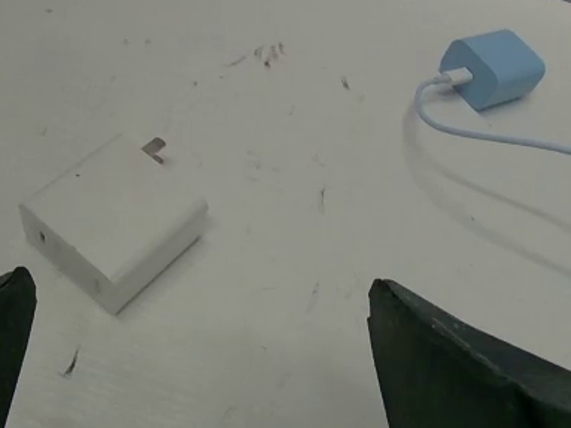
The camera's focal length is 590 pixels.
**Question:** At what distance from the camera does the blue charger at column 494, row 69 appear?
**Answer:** approx. 0.350 meters

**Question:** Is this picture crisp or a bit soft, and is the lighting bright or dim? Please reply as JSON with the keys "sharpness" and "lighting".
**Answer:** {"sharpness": "a bit soft", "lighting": "dim"}

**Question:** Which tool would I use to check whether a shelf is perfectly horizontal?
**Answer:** A spirit level

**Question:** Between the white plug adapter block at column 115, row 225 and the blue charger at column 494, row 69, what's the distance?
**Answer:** approx. 0.241 meters

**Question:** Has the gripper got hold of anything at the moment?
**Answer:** No, it's empty

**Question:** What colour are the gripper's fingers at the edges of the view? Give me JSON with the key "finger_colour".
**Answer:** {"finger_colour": "black"}

